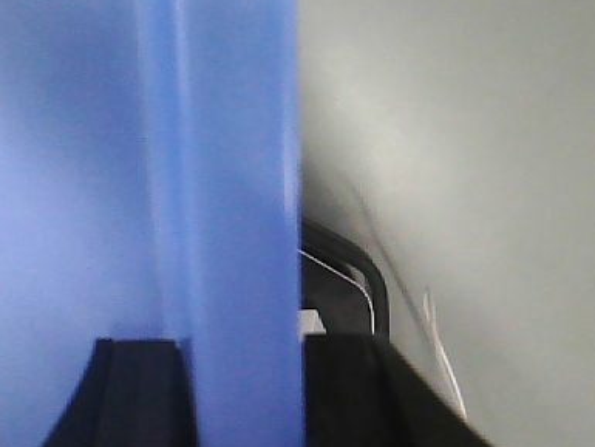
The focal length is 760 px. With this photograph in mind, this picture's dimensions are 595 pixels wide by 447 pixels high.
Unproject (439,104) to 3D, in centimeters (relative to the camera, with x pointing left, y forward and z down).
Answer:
(-17.0, 92.9, -14.3)

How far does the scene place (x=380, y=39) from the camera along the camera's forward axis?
0.944 meters

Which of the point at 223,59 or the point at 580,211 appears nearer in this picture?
the point at 223,59

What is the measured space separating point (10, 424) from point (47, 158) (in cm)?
6.3

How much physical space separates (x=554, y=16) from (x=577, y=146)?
0.519ft

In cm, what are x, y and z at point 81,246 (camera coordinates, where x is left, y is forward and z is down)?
(4.2, 14.7, 0.5)

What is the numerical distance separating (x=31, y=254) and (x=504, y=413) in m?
1.094

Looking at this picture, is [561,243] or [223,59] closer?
[223,59]

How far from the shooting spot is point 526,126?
93.1cm

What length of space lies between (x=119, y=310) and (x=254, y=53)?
0.081 metres

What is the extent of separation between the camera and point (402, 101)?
0.933 metres

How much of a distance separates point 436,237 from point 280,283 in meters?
0.911

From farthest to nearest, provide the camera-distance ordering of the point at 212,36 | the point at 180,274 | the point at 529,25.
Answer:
the point at 529,25
the point at 180,274
the point at 212,36

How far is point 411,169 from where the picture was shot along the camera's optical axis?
96.4 centimetres

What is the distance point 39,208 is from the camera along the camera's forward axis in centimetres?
14.2

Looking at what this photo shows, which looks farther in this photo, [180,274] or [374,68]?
[374,68]

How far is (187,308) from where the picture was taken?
10.6 centimetres

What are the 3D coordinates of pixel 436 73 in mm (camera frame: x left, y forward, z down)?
(-164, 916, -178)

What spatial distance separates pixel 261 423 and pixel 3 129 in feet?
0.245

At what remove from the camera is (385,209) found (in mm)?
995

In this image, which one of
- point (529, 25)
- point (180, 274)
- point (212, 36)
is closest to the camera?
point (212, 36)

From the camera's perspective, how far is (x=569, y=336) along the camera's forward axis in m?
1.018

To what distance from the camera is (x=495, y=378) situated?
3.578 feet
